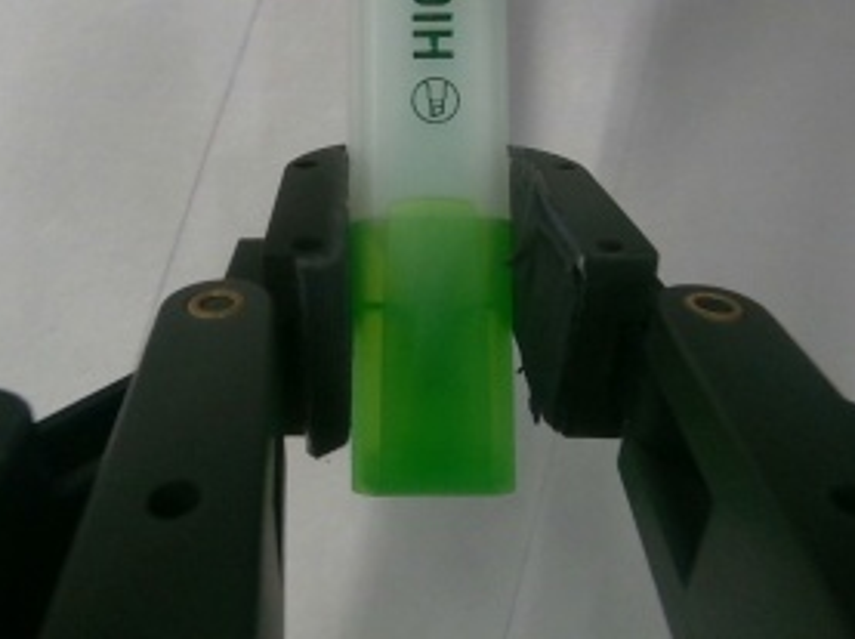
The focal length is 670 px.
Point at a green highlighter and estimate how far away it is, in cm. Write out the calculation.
Pixel: (430, 128)
Edge pixels: (353, 196), (505, 195)
Apparent span = √((505 − 353)² + (196 − 195)²) = 152 px
Physical span ≈ 2.1 cm
Depth = focal length × physical span ÷ apparent span = 670 × 2.1 ÷ 152 = 9.3 cm
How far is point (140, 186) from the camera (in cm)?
15.7
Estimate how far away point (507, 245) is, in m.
0.093
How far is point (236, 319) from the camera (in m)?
0.074
